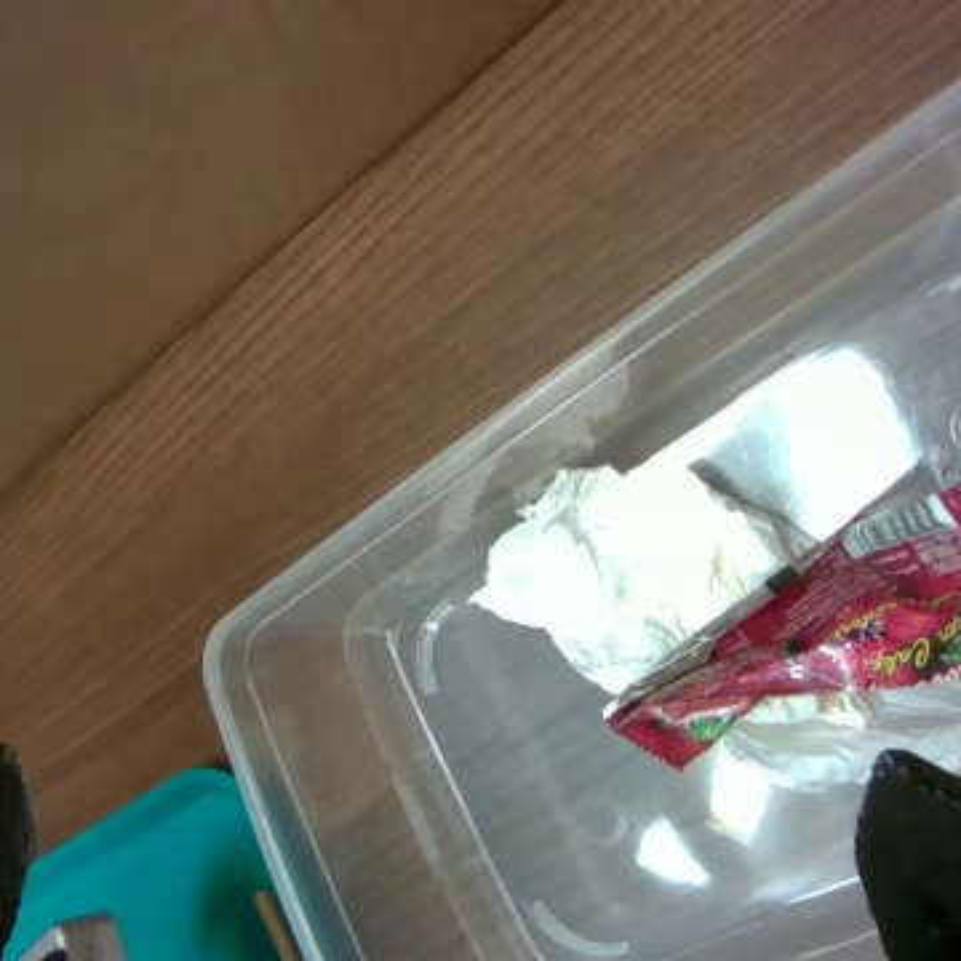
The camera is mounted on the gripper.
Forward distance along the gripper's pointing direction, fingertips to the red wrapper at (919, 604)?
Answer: 13.9 centimeters
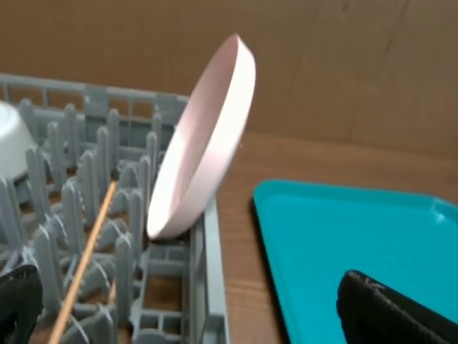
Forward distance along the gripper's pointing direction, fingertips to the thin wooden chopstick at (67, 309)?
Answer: 8.5 centimeters
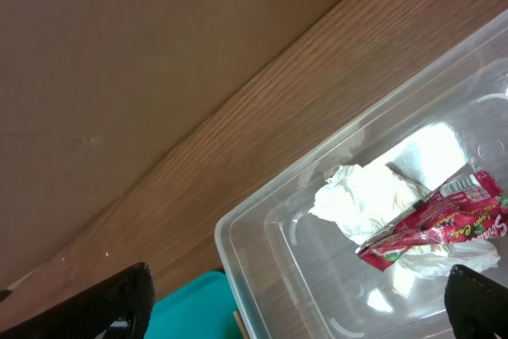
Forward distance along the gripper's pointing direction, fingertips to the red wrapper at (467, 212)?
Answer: 14.0 centimeters
